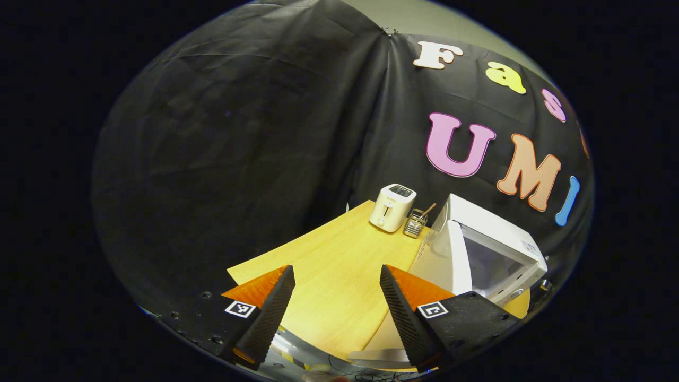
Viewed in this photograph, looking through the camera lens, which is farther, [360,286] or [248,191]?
[248,191]

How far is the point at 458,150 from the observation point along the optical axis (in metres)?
0.592

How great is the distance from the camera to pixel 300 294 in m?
0.300

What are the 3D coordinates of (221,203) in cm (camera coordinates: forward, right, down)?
(38.9, -32.7, 2.8)

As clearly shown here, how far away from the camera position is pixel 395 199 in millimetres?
564

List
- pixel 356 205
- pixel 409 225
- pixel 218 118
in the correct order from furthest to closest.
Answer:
1. pixel 356 205
2. pixel 409 225
3. pixel 218 118

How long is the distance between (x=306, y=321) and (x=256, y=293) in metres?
0.259

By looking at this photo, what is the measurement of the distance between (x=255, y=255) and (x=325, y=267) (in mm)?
319

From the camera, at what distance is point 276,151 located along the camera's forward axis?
1.522 ft

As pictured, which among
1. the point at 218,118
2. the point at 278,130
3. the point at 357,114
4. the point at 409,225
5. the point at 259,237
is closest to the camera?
the point at 218,118

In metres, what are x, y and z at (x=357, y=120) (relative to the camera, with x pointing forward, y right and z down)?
(0.718, 0.087, -0.391)

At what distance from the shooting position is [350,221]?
633 millimetres

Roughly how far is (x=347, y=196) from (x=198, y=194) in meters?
0.741

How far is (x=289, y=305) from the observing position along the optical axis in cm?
26.6

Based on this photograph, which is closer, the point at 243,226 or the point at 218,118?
the point at 218,118

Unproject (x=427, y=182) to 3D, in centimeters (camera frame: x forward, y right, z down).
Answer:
(72.6, 41.8, -6.7)

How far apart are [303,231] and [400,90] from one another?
3.017 feet

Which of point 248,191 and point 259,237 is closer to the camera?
point 248,191

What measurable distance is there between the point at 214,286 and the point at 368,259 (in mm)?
604

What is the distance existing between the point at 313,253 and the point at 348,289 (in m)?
0.149

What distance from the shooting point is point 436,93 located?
577 mm

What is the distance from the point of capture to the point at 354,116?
27.50 inches

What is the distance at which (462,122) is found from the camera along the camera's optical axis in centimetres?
53.8
